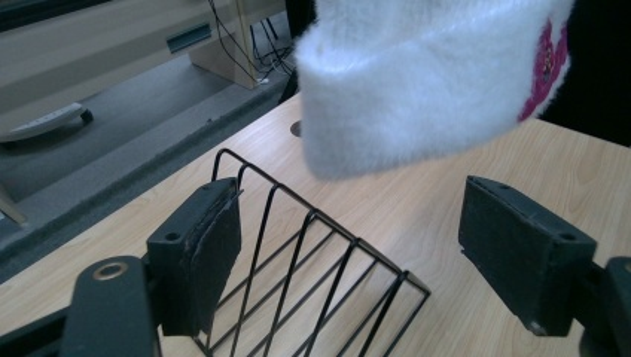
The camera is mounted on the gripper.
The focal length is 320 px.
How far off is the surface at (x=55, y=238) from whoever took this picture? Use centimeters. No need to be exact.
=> 113 centimeters
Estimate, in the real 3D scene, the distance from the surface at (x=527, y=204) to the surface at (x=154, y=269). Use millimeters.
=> 91 millimeters
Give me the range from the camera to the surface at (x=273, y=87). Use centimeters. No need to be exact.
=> 178 centimeters
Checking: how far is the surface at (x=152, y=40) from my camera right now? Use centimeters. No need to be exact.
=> 126 centimeters
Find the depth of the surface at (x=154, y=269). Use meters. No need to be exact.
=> 0.06 meters
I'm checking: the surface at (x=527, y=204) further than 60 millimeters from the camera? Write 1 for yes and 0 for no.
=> 1
